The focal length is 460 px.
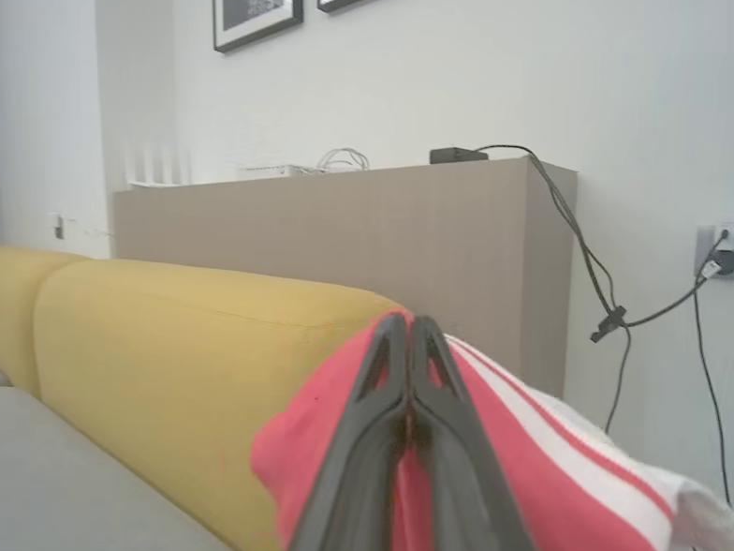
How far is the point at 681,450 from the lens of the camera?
825 mm

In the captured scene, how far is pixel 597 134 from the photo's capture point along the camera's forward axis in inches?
33.64

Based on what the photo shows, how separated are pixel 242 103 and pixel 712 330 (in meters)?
1.53

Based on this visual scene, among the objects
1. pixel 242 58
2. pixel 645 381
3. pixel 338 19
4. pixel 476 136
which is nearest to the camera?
pixel 645 381

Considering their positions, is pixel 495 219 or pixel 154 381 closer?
pixel 495 219

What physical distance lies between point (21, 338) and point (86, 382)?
2.115 feet

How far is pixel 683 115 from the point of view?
75.1 centimetres

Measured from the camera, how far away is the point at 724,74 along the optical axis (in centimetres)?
69.6

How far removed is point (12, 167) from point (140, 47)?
135.8 cm

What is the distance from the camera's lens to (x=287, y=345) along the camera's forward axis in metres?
0.65

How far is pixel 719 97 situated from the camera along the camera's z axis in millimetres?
707

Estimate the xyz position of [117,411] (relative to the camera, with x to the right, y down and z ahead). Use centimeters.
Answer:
(-53.4, 29.2, 102.7)

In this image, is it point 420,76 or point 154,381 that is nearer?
point 154,381

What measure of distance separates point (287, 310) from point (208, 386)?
0.20m

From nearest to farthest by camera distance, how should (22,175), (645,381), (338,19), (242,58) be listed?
(645,381) < (338,19) < (242,58) < (22,175)

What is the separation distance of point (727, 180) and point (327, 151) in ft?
3.26

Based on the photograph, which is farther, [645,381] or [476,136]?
[476,136]

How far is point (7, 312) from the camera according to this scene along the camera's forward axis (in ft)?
5.40

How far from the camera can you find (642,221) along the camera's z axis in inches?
31.88

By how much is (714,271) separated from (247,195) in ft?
3.41

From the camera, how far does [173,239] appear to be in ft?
4.90

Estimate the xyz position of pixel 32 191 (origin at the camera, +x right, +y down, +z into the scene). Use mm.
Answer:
(-1652, -415, 2329)

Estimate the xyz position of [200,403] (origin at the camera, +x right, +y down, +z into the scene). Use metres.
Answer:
(-0.273, 0.210, 0.784)
